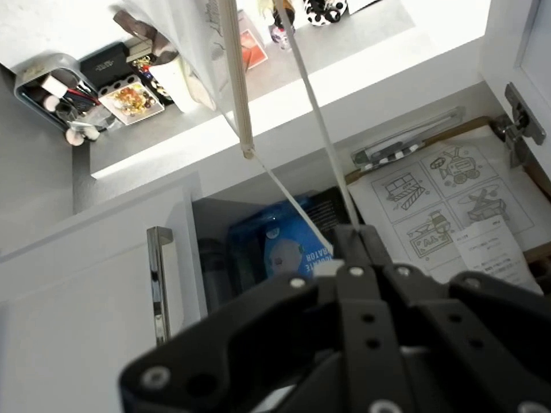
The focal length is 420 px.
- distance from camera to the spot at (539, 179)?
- 46.8 centimetres.
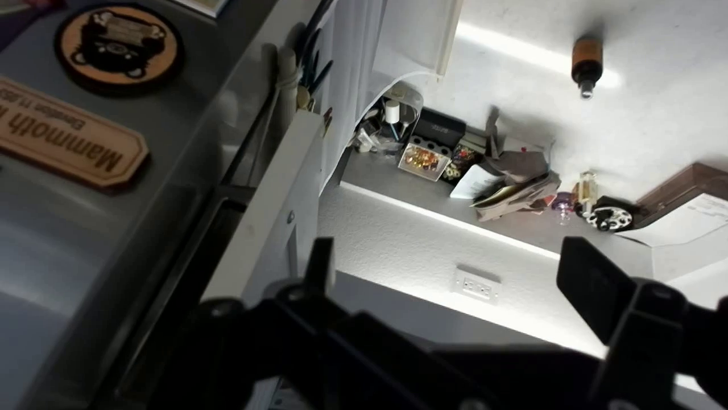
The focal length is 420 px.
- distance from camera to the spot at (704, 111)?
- 78.0 centimetres.
